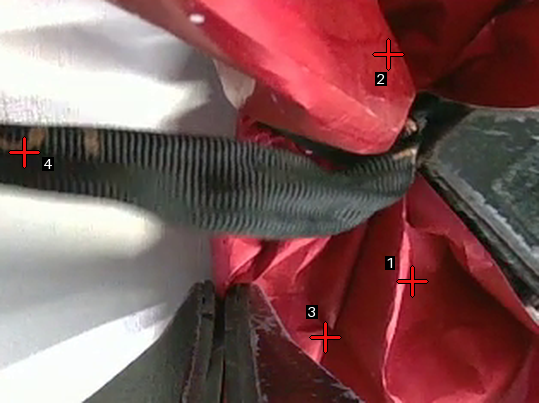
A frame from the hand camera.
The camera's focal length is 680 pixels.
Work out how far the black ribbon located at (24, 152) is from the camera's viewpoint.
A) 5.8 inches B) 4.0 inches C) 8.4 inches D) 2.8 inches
B)
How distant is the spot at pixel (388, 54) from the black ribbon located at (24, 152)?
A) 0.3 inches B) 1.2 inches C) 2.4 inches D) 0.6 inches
C)
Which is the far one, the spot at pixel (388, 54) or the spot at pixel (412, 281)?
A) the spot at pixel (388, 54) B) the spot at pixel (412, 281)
B)
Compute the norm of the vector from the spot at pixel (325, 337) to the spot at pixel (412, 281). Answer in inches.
0.9 inches
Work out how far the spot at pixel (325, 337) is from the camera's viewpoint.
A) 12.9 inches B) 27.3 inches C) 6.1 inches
C)
